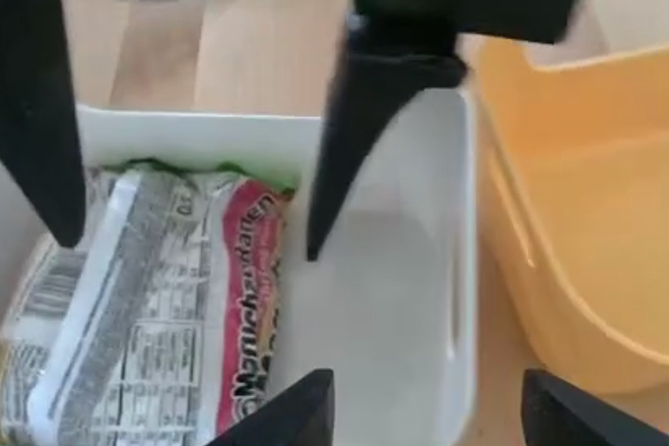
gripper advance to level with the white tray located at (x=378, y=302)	11.9 centimeters.
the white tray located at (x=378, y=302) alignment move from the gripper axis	Left 1.0 centimeters, then down 2.5 centimeters.
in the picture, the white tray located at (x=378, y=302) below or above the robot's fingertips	Above.
